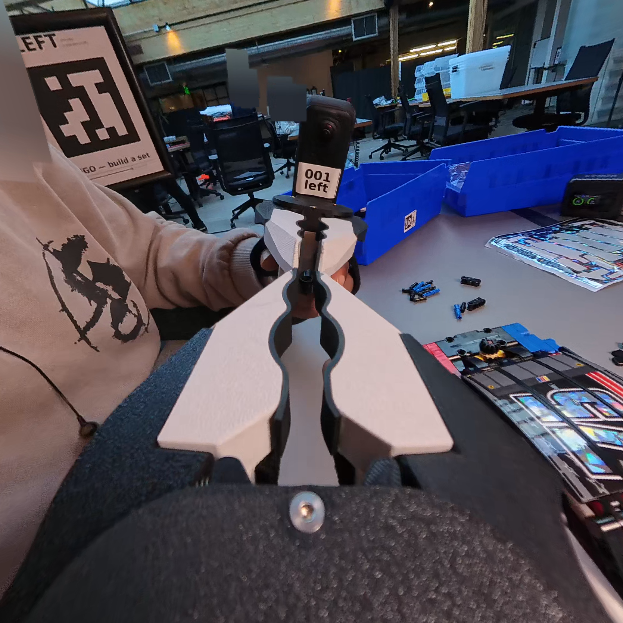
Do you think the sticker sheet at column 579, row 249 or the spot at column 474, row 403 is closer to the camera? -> The spot at column 474, row 403.
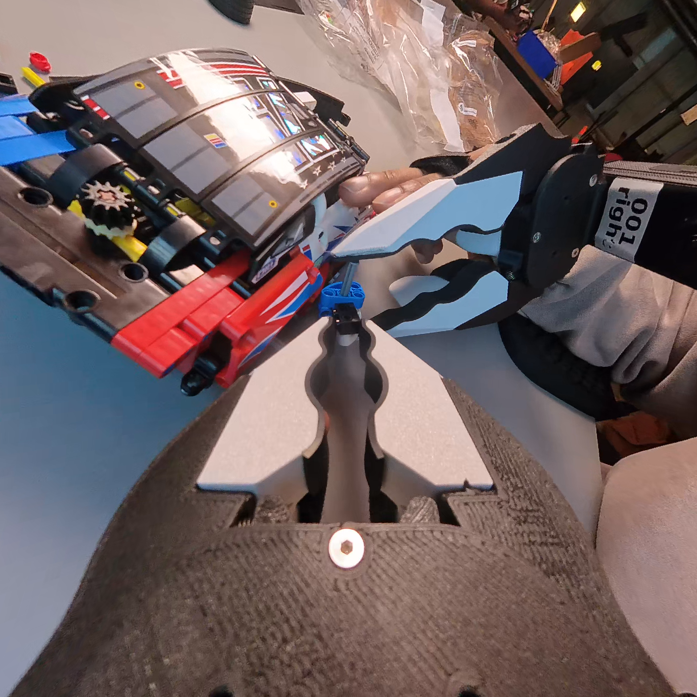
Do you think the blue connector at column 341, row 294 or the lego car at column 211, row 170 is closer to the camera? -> The lego car.
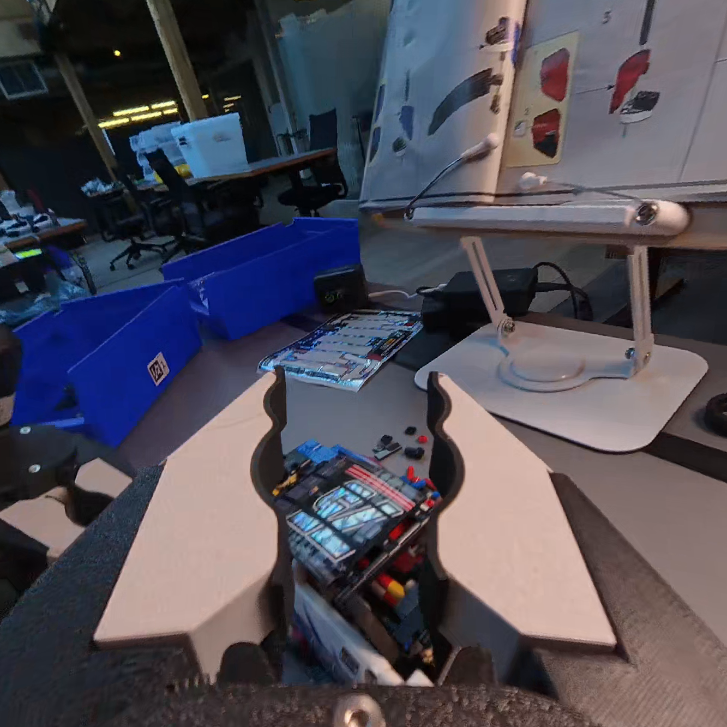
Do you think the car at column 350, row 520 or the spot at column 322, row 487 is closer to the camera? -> The car at column 350, row 520.
